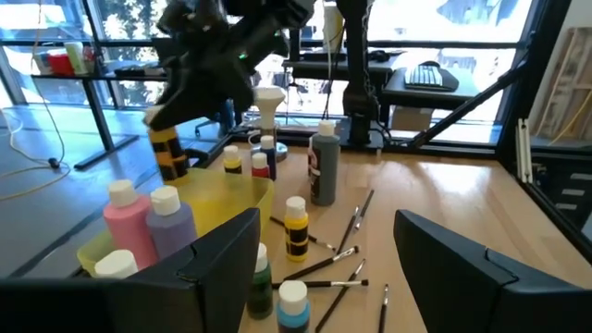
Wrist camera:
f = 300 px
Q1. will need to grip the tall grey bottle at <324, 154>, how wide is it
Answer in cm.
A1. About 4.9 centimeters across.

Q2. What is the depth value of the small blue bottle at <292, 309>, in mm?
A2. 280 millimeters.

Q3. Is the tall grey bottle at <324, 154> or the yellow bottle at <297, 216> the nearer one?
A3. I'd say the yellow bottle.

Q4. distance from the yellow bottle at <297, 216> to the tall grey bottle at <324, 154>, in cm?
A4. Roughly 15.3 centimeters in a straight line.

